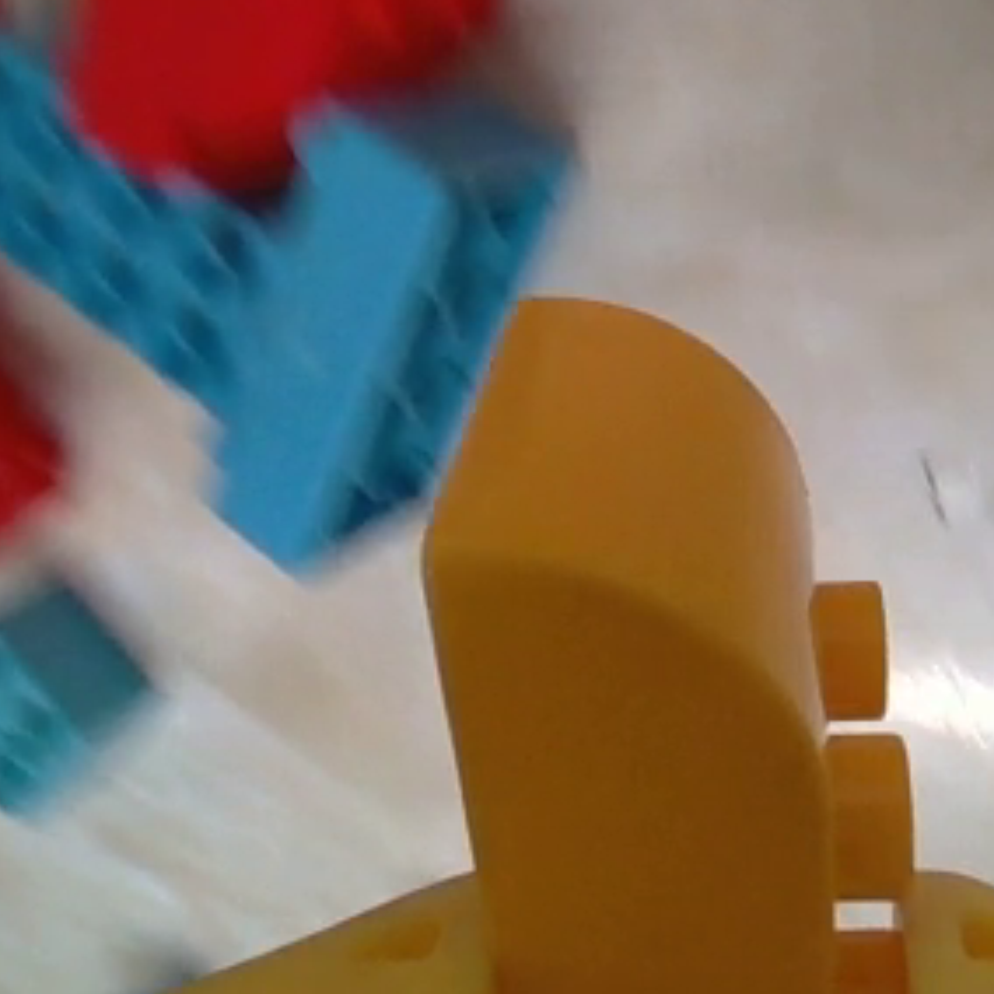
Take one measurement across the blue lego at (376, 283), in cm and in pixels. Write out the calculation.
Real span ≈ 6.7 cm
Opposite edges: (262, 547), (457, 98)
Apparent span = √((457 - 262)² + (547 - 98)²) = 490 px
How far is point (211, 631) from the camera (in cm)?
24.8
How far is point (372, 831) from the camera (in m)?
0.245
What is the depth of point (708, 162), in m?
0.180
